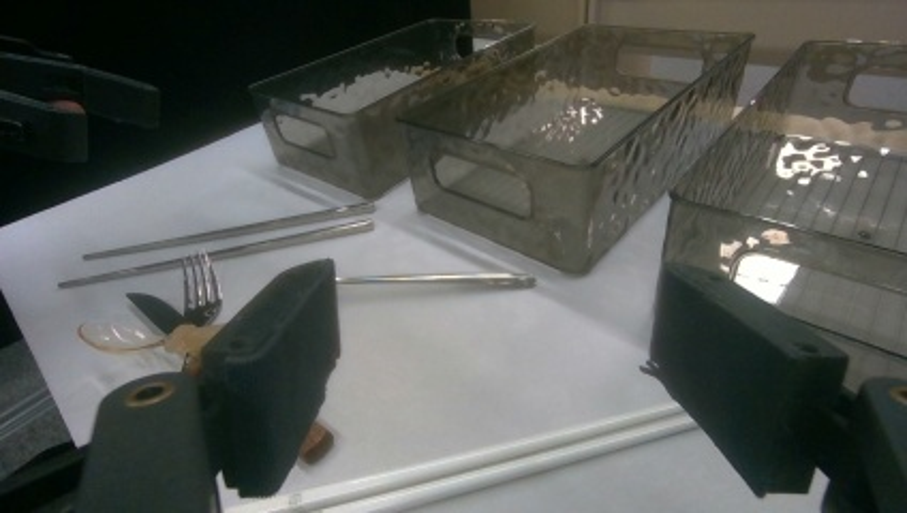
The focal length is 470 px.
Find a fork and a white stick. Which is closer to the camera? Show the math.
Fork: pixel (202, 293), depth ≈ 31.5 cm
White stick: pixel (413, 479), depth ≈ 20.1 cm
Comparison: 20.1 < 31.5
Closer: white stick
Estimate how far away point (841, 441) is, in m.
0.061
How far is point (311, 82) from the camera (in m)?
0.471
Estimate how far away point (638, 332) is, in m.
0.248
